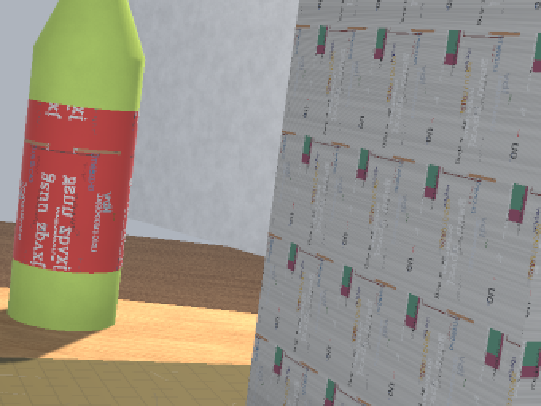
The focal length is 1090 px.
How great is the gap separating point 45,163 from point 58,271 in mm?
72

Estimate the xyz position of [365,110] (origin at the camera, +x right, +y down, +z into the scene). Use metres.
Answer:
(0.044, -0.043, 0.515)

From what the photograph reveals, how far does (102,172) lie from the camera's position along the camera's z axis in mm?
719

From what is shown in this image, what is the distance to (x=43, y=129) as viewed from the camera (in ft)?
2.342

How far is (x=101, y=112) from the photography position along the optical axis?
711 millimetres

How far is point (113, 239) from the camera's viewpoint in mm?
737

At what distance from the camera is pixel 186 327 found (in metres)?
0.782

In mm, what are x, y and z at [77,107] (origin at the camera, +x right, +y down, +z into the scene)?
(-126, -62, 707)

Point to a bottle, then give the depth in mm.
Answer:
(80, 134), 709 mm

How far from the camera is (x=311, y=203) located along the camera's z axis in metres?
0.555

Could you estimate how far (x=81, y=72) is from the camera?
0.704 meters

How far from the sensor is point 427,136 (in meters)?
0.469
